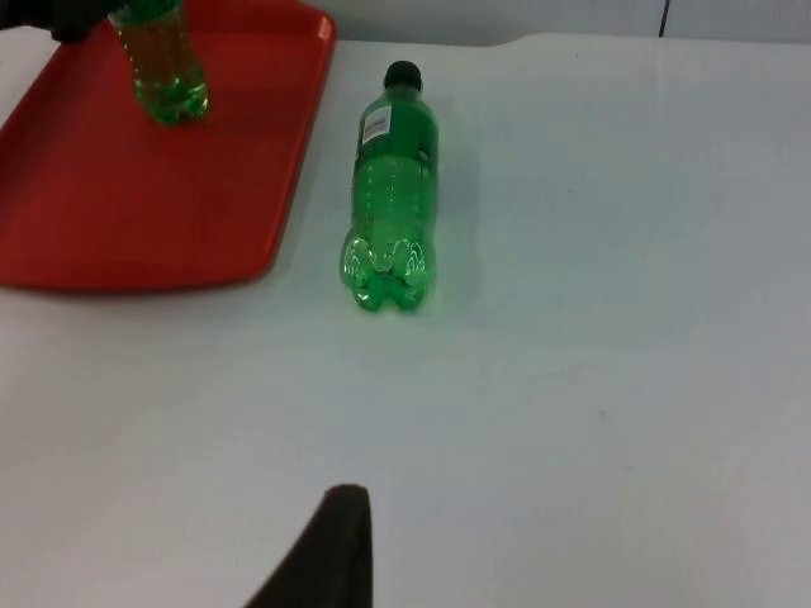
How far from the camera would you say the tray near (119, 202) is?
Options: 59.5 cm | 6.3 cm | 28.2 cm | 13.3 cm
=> 59.5 cm
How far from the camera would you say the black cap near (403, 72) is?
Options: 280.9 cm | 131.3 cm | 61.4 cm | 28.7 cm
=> 61.4 cm
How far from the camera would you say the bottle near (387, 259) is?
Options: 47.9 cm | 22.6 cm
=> 47.9 cm
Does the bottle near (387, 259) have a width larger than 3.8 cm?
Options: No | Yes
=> Yes
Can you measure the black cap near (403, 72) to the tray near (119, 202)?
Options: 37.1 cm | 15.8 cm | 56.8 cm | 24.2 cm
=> 24.2 cm
